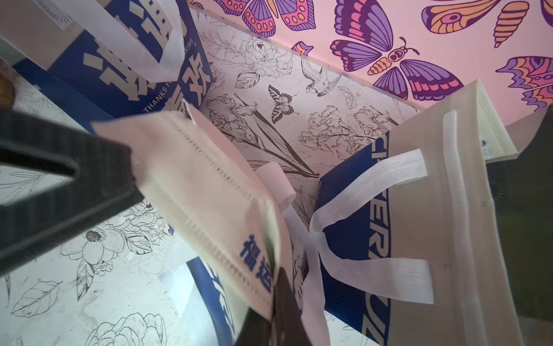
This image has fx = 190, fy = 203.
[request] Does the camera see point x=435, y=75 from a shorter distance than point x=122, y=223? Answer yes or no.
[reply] no
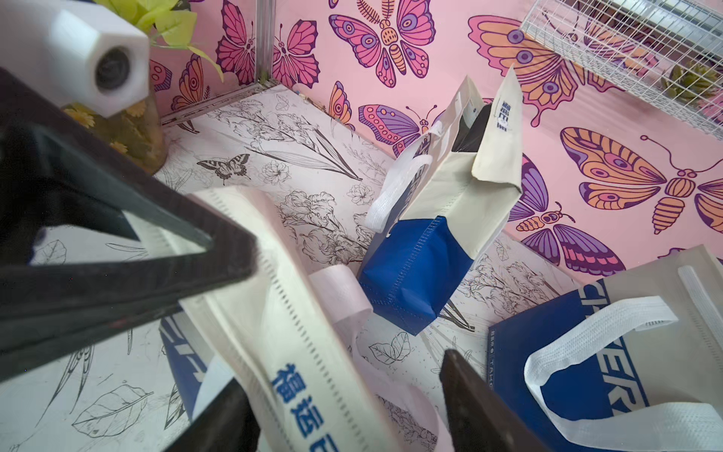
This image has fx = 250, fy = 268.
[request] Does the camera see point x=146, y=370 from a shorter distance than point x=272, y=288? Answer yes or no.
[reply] no
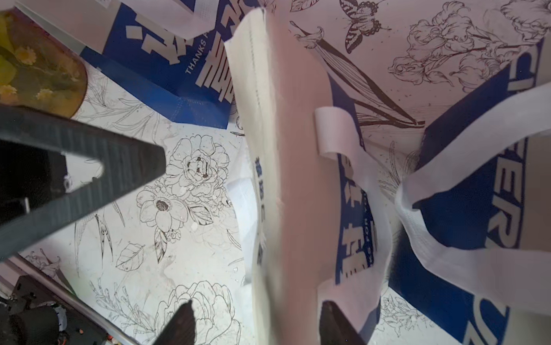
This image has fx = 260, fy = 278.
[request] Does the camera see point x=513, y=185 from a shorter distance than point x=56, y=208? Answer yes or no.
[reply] no
